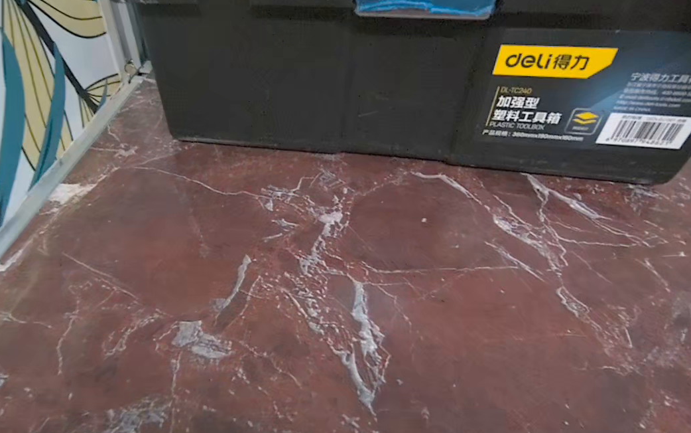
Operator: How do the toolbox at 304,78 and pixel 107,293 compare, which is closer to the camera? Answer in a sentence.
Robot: That would be pixel 107,293.
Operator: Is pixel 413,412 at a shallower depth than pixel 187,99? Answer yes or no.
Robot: Yes
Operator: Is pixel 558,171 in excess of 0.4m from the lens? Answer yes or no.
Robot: No
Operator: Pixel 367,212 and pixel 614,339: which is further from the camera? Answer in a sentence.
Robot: The more distant is pixel 367,212.
